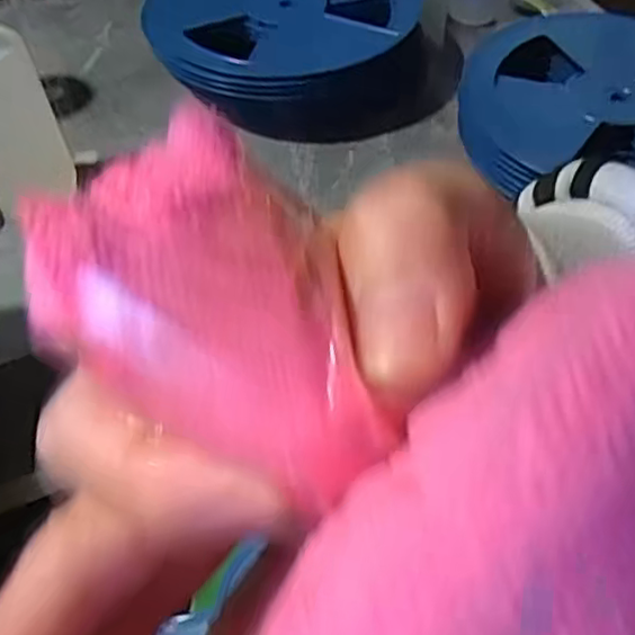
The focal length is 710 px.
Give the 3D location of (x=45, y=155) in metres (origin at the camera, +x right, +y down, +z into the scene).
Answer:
(-0.276, -0.163, 0.765)

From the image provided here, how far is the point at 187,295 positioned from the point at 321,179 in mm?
734

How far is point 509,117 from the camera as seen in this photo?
746 millimetres

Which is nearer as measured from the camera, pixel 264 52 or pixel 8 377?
pixel 8 377

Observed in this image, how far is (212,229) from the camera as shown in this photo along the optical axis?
0.318 feet

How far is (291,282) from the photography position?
0.100 meters

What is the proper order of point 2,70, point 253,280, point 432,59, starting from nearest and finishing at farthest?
point 253,280 → point 2,70 → point 432,59

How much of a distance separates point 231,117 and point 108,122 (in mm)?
164

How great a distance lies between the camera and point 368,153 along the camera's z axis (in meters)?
0.828

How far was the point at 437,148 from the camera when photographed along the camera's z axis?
856 mm

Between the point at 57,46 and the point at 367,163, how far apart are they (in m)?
0.480

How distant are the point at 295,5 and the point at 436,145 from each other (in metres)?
0.242

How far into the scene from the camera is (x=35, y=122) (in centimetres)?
73.2

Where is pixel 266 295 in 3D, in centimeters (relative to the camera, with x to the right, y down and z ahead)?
(-0.7, -0.3, 9.7)

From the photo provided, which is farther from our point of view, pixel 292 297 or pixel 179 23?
pixel 179 23

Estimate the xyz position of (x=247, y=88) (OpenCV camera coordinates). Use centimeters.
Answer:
(-7.5, -25.0, 81.2)

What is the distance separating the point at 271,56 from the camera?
0.817 meters

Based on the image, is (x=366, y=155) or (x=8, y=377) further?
(x=366, y=155)

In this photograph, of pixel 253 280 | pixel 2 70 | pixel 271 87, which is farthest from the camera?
pixel 271 87

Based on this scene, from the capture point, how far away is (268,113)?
82.7 cm

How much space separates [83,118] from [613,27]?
0.639m

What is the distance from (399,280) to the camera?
0.105 metres
